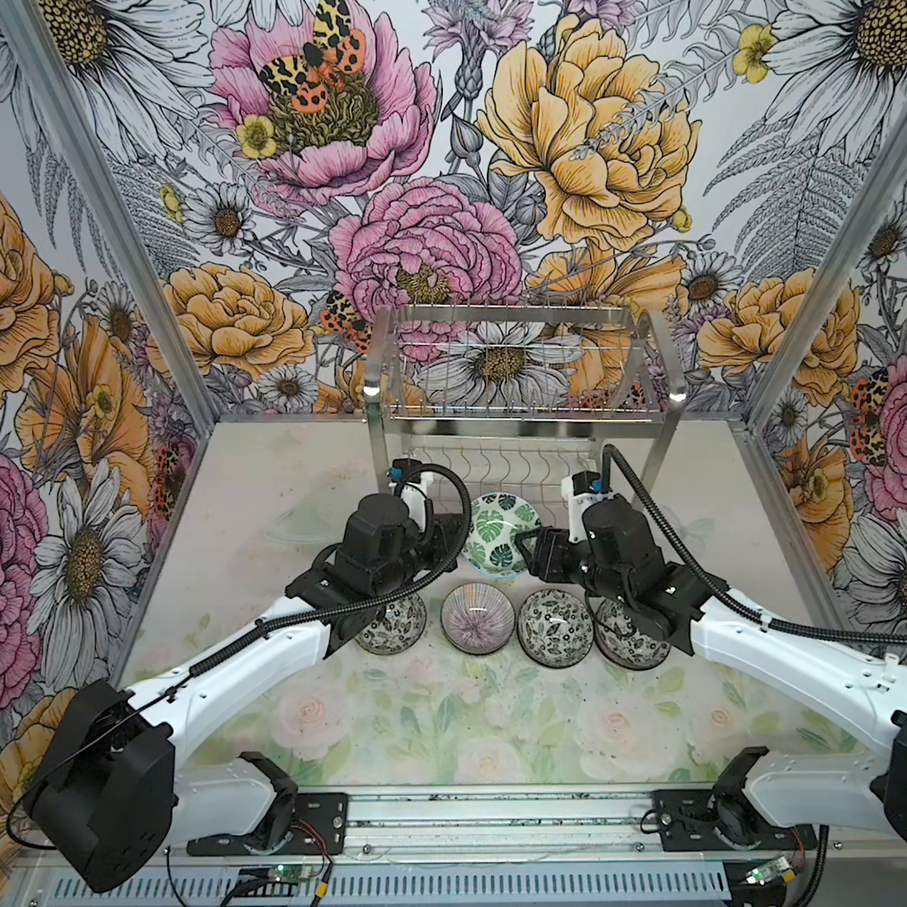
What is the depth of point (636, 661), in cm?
86.8
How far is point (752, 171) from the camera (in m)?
0.895
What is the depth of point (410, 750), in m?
0.814
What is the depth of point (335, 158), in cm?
86.5
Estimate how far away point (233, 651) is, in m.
0.503
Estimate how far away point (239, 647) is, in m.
0.510
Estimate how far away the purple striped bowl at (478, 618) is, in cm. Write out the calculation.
Physical span ≈ 11.7 cm
Endpoints: (450, 591), (505, 646)
Span in the image = √((505 - 450)² + (646 - 591)²) = 78 px
Focal length ≈ 570 px
Distance from the camera = focal length · physical span / span in the image = 570 · 11.7 / 78 = 85.5 cm
